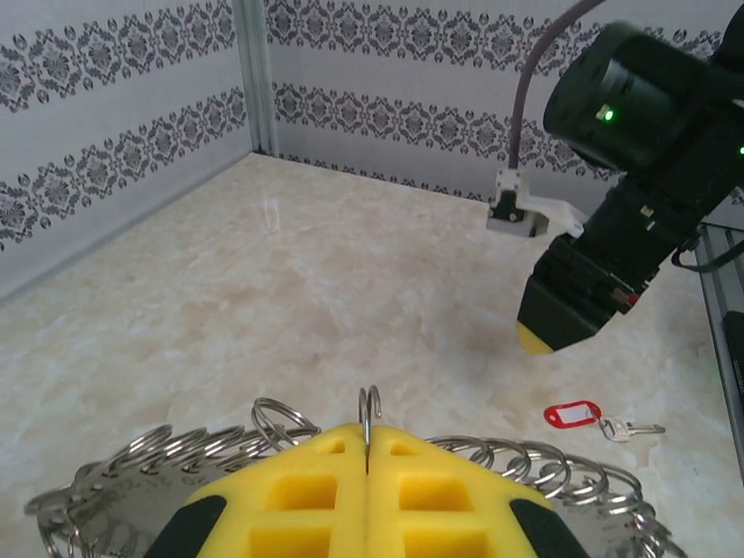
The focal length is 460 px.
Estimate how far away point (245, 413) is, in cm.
39.3
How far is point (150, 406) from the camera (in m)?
0.397
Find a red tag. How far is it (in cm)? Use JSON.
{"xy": [579, 413], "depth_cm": 39.6}
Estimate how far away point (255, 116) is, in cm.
85.0
